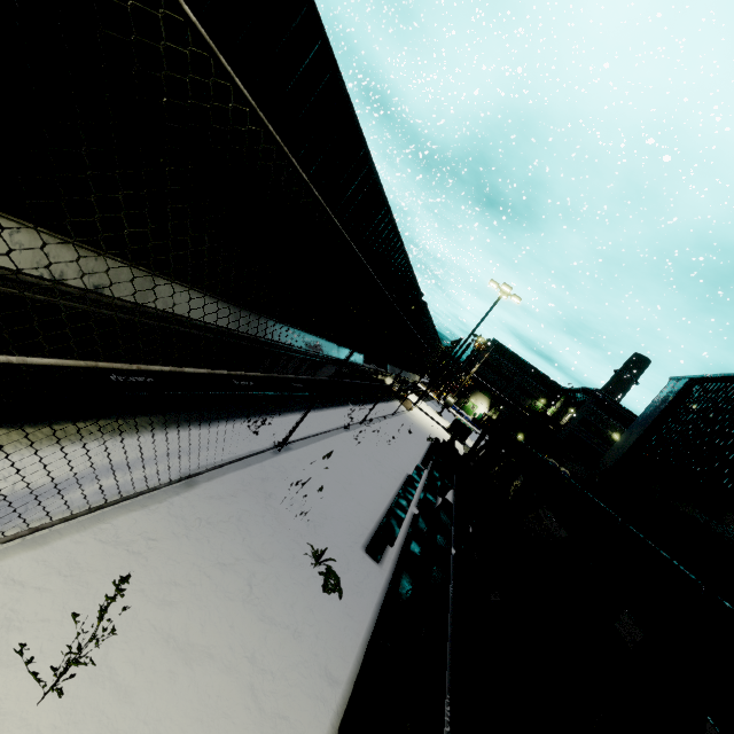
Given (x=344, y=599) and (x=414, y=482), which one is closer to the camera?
(x=344, y=599)

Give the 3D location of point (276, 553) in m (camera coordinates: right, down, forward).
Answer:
(-0.99, 2.04, 4.02)

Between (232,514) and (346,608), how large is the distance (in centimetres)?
162

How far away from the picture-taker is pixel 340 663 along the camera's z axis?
3.32 m

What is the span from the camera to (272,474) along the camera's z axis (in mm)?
5375

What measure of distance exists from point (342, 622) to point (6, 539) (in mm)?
2918

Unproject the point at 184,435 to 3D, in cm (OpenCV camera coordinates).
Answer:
(-222, 83, 445)

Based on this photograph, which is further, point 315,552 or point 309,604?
point 315,552

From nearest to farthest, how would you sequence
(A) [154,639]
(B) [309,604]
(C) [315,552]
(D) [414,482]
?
1. (A) [154,639]
2. (B) [309,604]
3. (C) [315,552]
4. (D) [414,482]

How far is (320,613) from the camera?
3.68 m

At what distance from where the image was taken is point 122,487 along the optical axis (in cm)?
327

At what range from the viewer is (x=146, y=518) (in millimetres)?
3287

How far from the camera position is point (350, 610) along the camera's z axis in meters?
3.99

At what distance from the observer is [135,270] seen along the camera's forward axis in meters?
2.87

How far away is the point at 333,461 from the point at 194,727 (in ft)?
16.6

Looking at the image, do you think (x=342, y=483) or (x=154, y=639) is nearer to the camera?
(x=154, y=639)

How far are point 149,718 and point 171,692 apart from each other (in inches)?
7.2

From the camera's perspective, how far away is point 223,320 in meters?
3.95

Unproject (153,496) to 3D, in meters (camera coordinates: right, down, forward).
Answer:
(-2.09, 1.26, 3.58)

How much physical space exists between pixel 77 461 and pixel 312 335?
3.82 m

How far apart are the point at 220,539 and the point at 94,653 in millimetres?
1430

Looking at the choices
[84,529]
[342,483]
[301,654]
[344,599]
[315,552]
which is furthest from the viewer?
[342,483]

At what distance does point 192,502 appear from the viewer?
12.6ft
